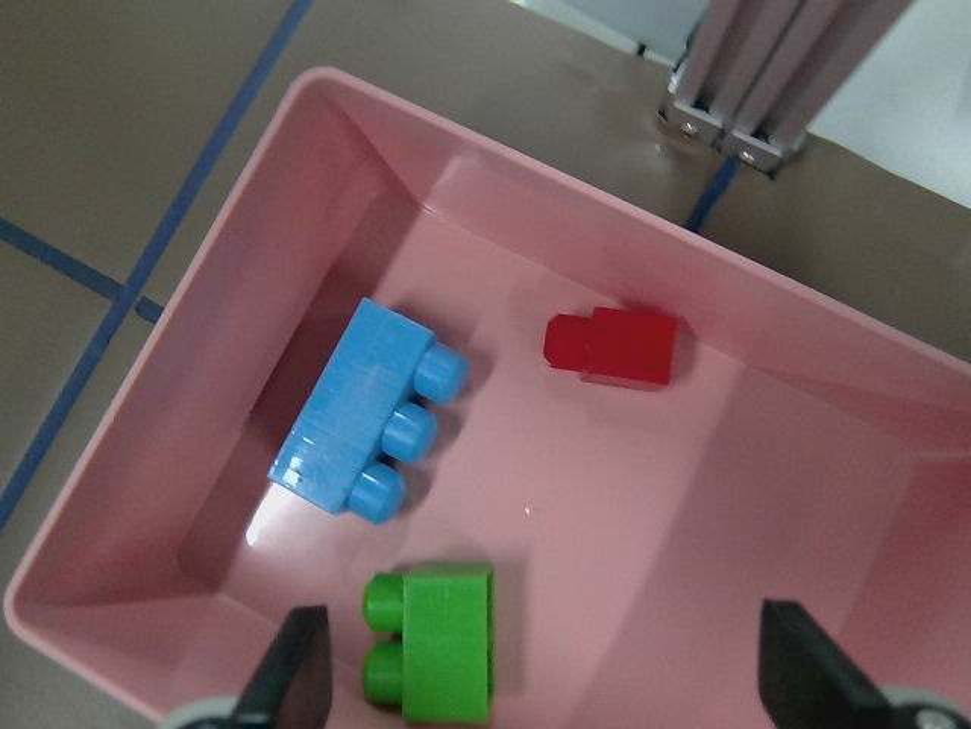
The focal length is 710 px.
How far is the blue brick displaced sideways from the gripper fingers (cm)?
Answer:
7 centimetres to the left
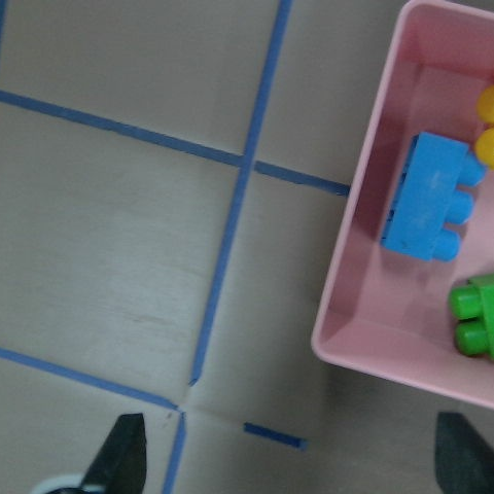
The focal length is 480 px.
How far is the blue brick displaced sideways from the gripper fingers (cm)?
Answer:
12 centimetres to the right
